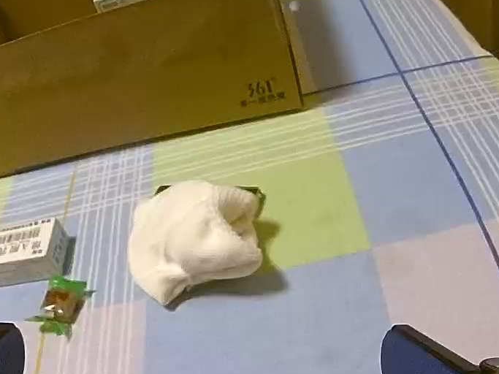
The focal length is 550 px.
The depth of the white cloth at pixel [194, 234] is 31 cm.
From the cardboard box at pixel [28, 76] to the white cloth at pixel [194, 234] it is 21 cm.
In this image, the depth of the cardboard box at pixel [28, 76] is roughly 41 cm.
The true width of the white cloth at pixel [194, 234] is 9 cm.
